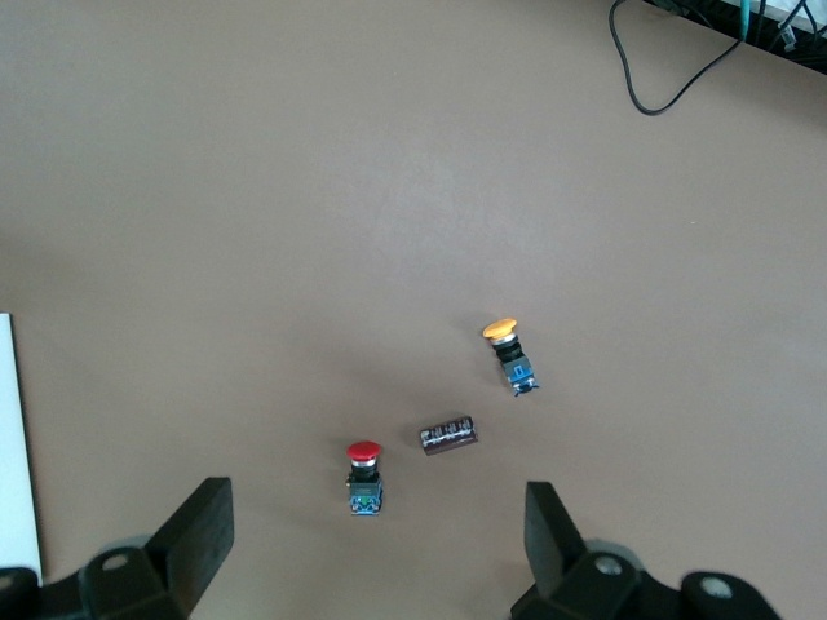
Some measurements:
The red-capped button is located 42.0 centimetres from the end effector's fingertips.
